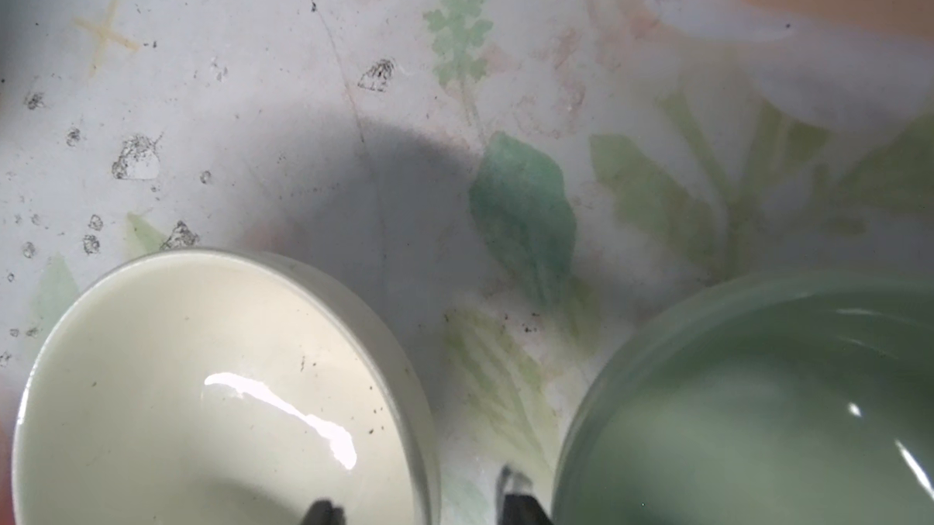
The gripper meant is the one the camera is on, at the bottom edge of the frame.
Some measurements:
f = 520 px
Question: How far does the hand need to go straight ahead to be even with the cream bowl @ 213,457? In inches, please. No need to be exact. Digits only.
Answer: 3

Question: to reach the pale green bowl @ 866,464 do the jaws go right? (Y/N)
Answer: Y

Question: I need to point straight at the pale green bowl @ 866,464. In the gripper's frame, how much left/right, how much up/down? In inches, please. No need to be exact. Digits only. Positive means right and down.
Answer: (5, 1)

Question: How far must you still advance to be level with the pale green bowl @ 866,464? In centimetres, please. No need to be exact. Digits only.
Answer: 3

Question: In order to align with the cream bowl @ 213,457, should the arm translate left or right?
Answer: left

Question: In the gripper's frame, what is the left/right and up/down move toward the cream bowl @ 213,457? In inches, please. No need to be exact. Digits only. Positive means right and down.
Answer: (-3, 3)

